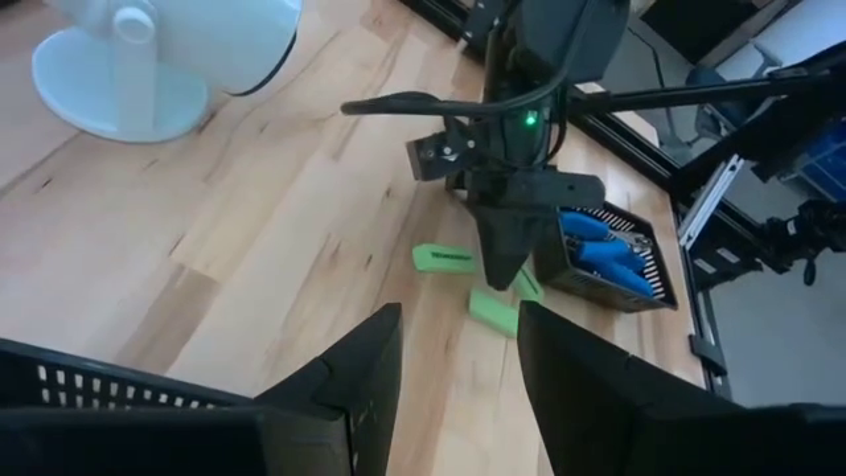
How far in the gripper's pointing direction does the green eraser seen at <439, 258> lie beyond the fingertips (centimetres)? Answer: 25.4
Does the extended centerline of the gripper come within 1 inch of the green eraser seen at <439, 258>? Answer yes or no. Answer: No
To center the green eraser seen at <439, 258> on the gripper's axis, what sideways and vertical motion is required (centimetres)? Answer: right 0.1, then down 8.7
